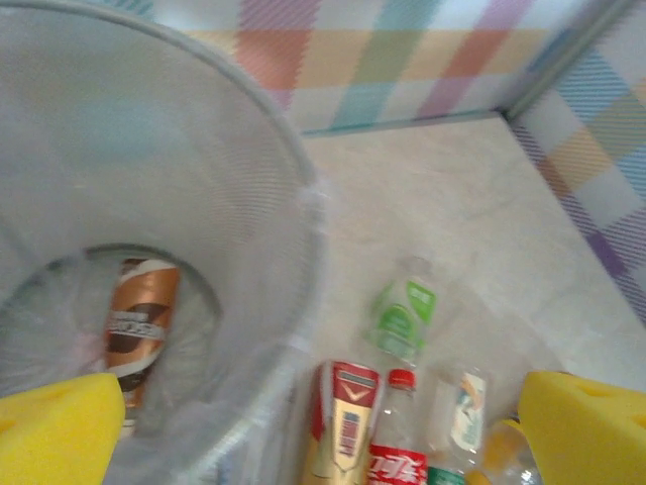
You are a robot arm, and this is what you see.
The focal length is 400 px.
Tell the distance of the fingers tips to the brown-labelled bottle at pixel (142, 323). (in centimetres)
32.1 cm.
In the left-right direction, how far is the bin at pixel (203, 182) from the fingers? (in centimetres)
Left: 8.9 cm.
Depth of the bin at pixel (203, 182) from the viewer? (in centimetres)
30.8 cm.
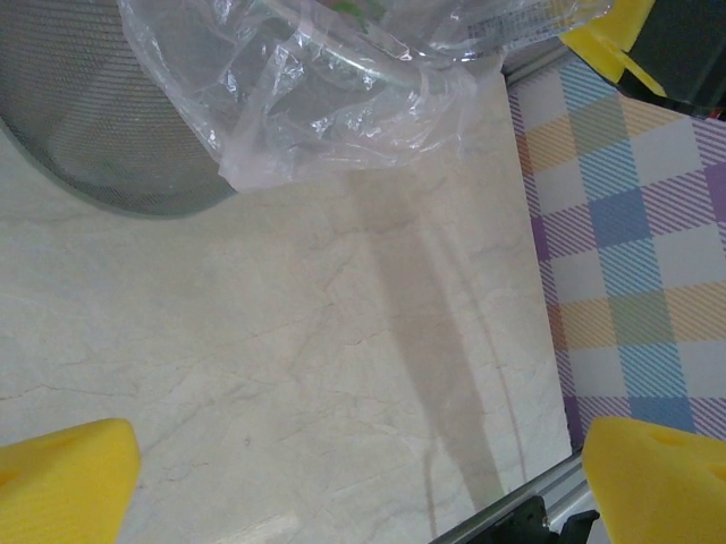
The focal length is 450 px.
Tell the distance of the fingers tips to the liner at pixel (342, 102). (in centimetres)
11.9 cm.
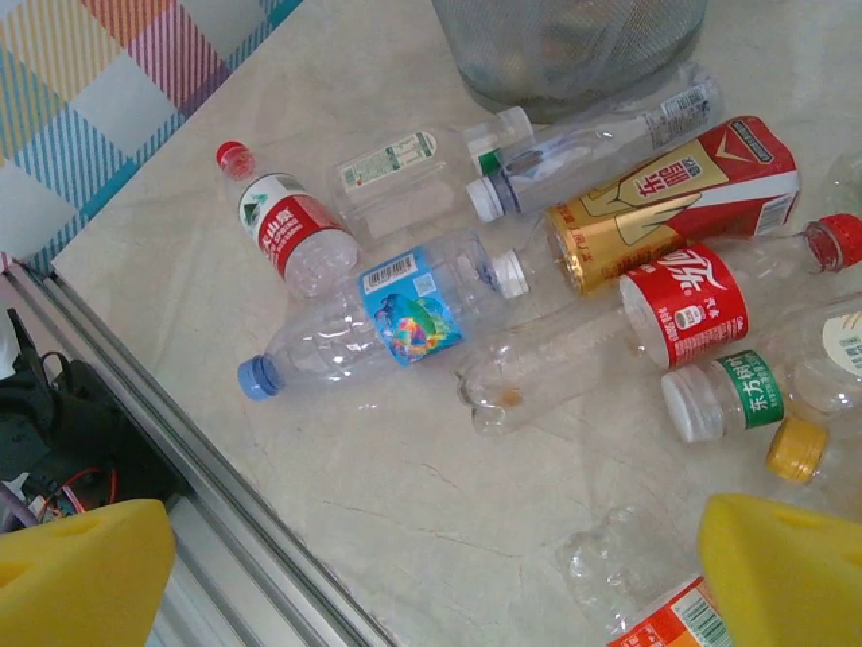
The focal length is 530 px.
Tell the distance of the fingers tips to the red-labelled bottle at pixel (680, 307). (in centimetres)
23.9 cm.
